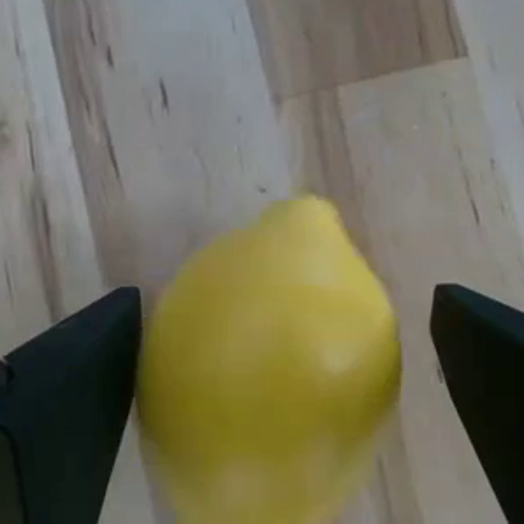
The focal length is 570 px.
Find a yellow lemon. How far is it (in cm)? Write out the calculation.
Pixel: (269, 363)
Opposite edges: (141, 360), (400, 360)
Size in the image = 400 − 141 = 259 px
True size ≈ 4.3 cm
Depth = focal length × true size ÷ size in the image = 570 × 4.3 ÷ 259 = 9.5 cm
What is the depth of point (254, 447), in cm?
8.7
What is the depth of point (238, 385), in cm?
8.6
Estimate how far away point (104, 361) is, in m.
0.083
